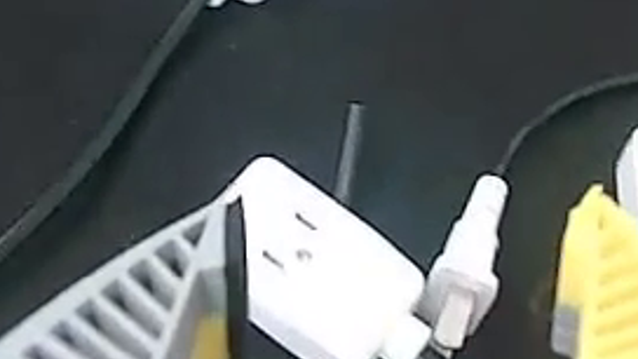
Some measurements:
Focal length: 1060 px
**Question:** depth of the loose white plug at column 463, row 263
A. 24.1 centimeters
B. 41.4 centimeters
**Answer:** A

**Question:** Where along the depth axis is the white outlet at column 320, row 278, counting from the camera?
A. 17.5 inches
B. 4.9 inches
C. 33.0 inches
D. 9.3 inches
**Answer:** D

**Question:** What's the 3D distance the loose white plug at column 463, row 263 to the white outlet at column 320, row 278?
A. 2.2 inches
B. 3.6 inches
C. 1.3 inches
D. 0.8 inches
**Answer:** C

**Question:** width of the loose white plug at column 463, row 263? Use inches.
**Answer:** 0.5 inches.

